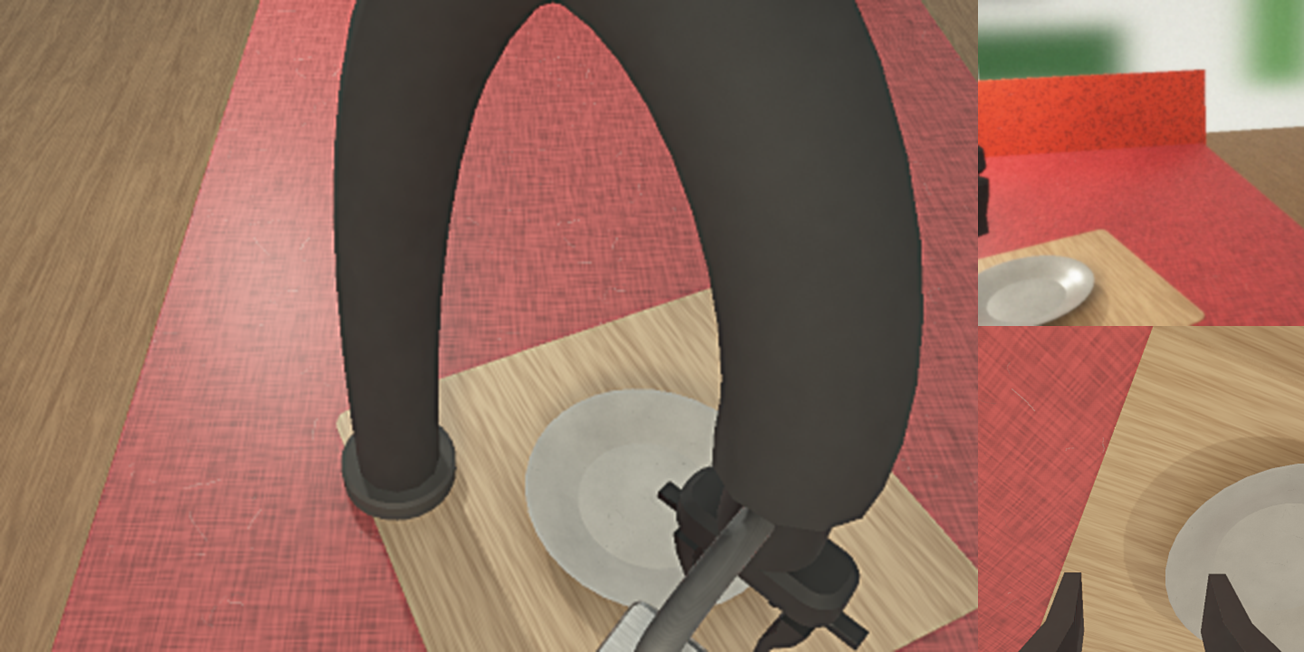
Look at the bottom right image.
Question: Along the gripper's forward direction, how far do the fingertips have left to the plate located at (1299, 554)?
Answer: 17.3 centimeters

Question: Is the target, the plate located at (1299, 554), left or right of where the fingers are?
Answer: Right

